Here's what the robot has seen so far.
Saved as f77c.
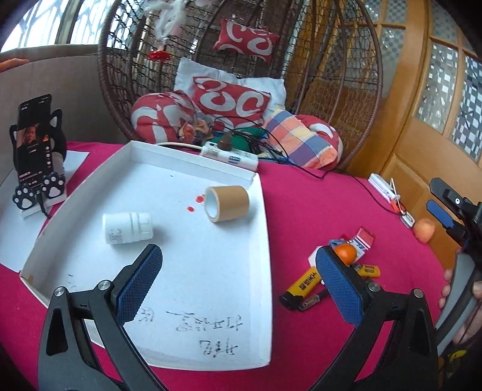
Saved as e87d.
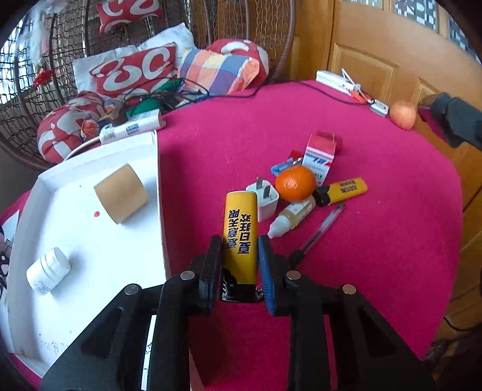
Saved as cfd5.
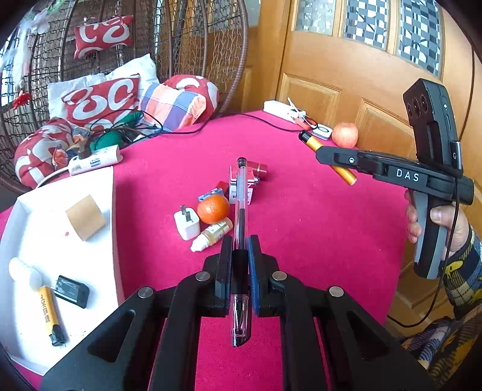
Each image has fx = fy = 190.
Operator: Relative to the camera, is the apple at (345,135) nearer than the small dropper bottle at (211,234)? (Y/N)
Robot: N
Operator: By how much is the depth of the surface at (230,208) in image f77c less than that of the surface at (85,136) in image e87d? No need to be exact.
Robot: 2 in
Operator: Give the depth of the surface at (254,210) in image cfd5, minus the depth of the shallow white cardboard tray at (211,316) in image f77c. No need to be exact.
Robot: 5 in
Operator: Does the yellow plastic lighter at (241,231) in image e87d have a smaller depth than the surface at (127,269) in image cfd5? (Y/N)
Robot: Y
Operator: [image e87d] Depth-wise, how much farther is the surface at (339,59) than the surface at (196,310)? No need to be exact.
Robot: 15 in
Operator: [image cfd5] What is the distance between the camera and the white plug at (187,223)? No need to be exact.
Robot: 8 in
